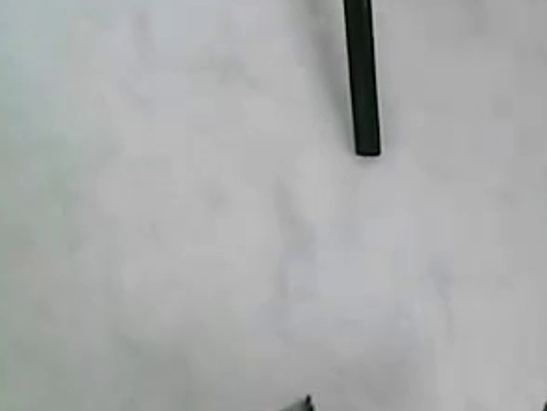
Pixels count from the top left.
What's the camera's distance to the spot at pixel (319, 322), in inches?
Close to 6.4 in.
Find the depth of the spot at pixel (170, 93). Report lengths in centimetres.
I'd estimate 17.8 cm.
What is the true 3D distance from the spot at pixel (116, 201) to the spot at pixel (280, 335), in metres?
~0.045 m
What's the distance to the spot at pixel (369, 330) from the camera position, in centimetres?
That's 16.0 cm.
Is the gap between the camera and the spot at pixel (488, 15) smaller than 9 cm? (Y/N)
N.
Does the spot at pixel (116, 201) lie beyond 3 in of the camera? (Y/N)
Y.
